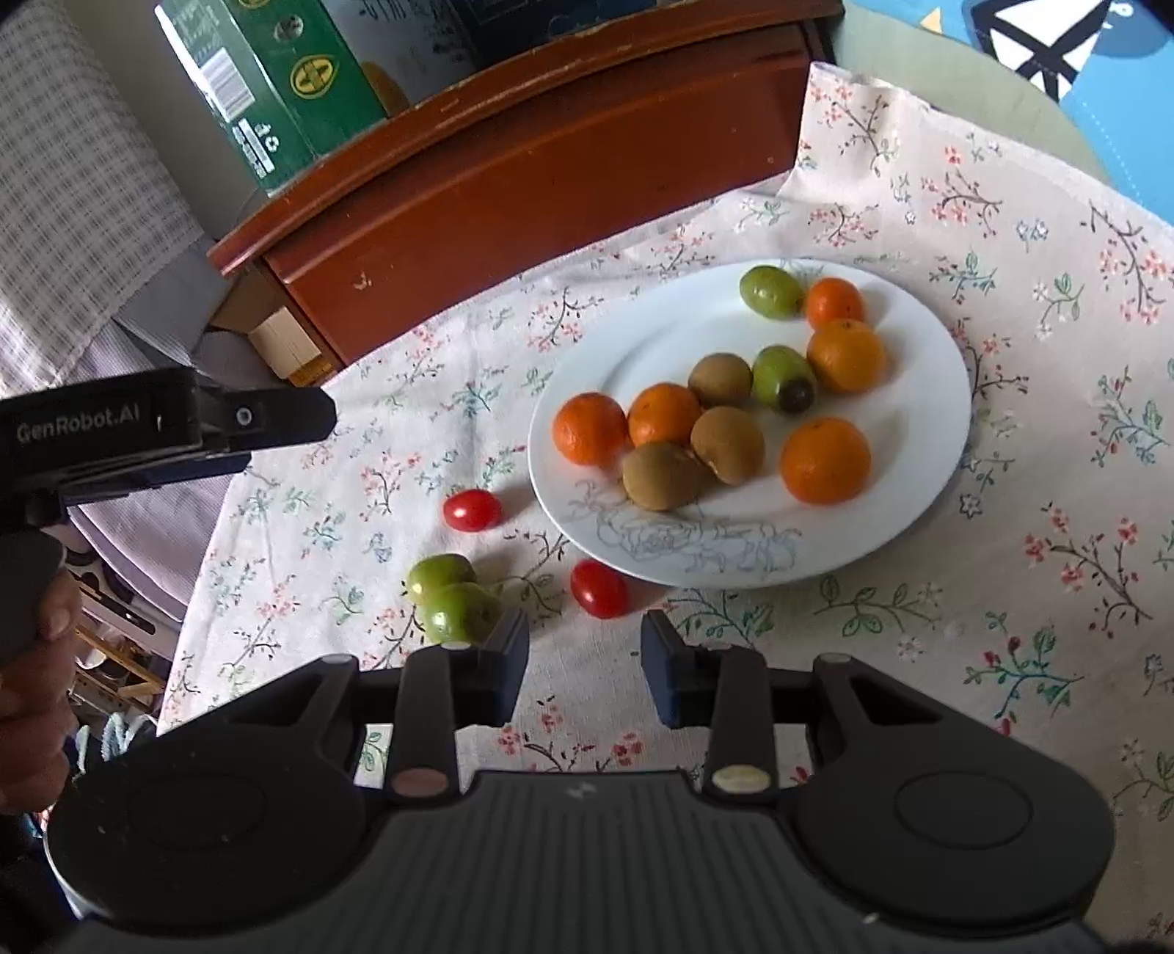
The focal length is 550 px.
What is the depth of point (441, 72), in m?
0.375
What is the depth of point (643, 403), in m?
0.227
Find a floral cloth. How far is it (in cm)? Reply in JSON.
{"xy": [1025, 604], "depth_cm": 13.6}
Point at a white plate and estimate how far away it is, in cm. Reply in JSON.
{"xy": [752, 534], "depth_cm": 19.0}
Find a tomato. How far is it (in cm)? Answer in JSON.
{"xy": [596, 588], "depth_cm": 19.9}
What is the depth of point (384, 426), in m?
0.364
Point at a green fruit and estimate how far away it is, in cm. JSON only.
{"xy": [772, 293], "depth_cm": 24.9}
